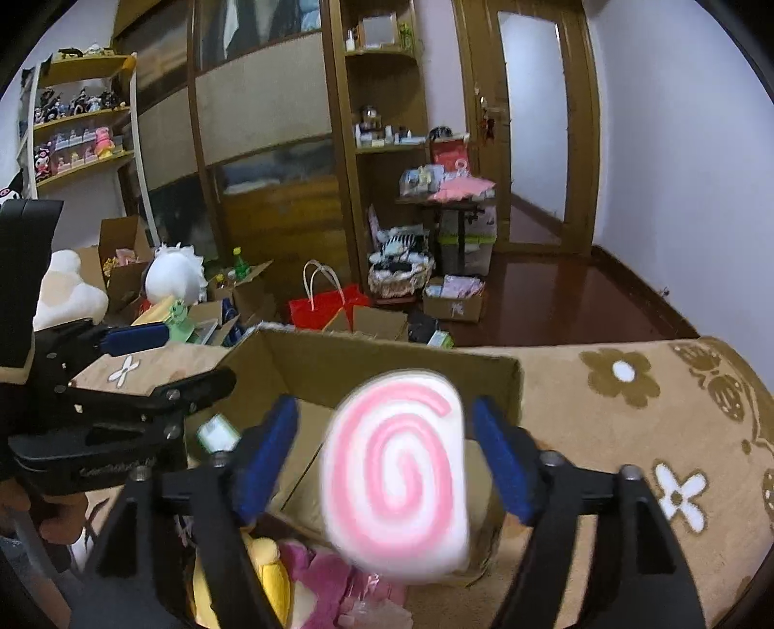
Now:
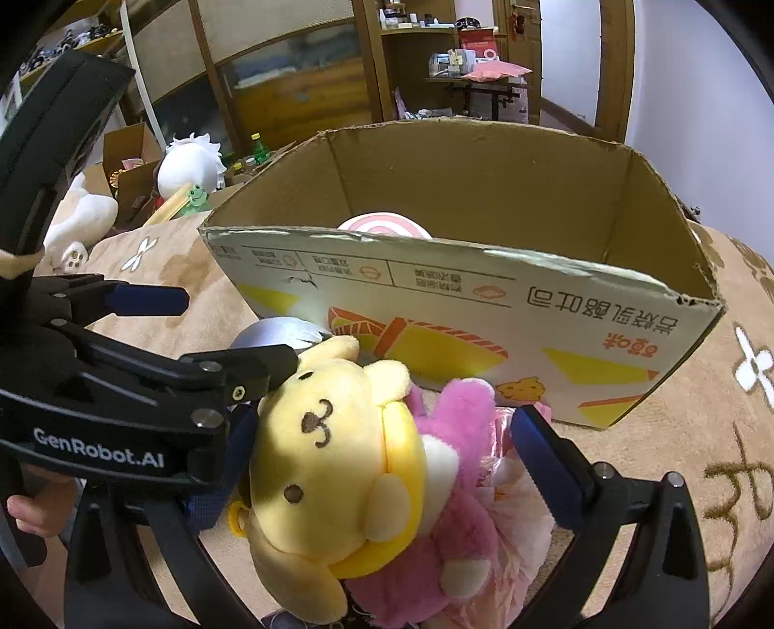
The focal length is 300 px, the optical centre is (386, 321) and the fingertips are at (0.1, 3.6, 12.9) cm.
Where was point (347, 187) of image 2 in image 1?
[284, 371]
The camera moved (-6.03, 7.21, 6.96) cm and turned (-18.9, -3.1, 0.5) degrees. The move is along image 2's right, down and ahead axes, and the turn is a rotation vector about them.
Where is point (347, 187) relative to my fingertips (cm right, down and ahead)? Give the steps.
In image 1: (284, 371)
Lens distortion: too large to triangulate
Depth by eye ≈ 24.9 cm
Right of the camera ≈ -3.5 cm
Down from the camera ≈ -12.0 cm
Offset = (right, down, depth) - fingertips = (-3.5, -12.0, 24.9) - (0.1, 3.6, 12.9) = (-3.6, -15.6, 12.0) cm
Between the fingers? no
